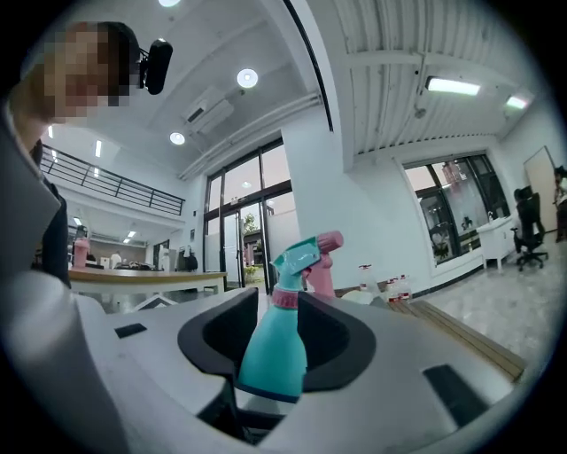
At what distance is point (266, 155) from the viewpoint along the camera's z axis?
3595mm

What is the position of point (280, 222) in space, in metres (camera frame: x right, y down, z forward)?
(-0.008, -0.090, 3.069)

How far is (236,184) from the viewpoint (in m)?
3.86

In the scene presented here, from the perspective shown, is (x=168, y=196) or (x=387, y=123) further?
(x=168, y=196)

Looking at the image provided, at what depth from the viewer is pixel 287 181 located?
3083 millimetres

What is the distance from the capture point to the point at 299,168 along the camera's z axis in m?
2.83

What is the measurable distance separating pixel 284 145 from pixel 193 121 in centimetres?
265.8

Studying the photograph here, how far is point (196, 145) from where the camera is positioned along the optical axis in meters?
3.52

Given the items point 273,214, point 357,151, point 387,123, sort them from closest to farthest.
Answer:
point 387,123
point 357,151
point 273,214

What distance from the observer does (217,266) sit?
359.3 centimetres

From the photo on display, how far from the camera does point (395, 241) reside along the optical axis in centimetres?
184.0

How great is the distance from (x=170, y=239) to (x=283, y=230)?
15.411 ft

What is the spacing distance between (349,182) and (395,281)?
1875mm

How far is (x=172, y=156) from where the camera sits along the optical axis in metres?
3.58

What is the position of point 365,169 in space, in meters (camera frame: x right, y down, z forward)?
(1.630, -1.082, 2.218)

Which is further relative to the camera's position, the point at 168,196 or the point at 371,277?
the point at 168,196

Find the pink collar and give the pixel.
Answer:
[284,298]

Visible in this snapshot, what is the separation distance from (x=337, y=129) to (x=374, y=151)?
1124 millimetres
